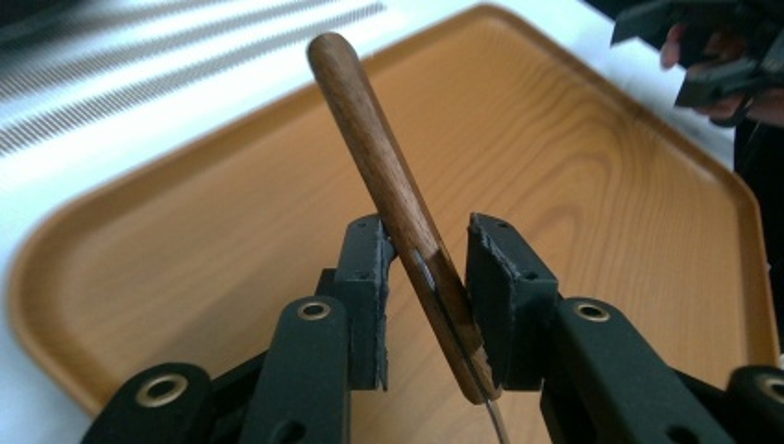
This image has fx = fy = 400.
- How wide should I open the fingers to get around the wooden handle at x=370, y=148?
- 0.4 in
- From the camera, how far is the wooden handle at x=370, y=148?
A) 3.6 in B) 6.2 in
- A) 3.6 in
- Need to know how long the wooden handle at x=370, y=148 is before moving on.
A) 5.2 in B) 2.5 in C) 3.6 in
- C) 3.6 in
